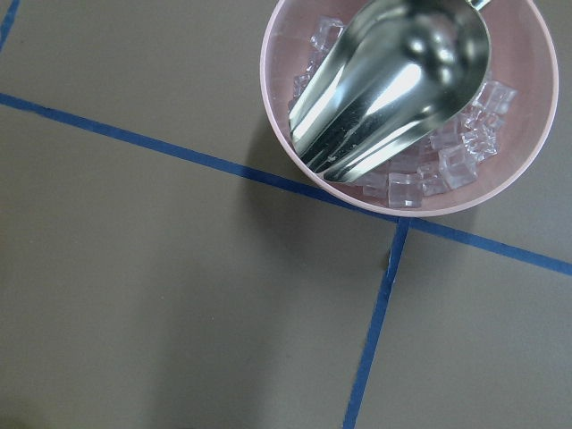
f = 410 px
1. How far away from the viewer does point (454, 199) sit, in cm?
29.8 cm.
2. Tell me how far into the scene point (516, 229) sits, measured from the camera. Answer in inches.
14.1 in.
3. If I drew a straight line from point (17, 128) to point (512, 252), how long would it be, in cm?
45.1 cm.
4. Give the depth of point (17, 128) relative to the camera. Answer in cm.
37.1 cm.
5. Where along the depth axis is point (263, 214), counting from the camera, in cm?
36.1 cm.
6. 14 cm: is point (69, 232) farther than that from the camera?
Yes.
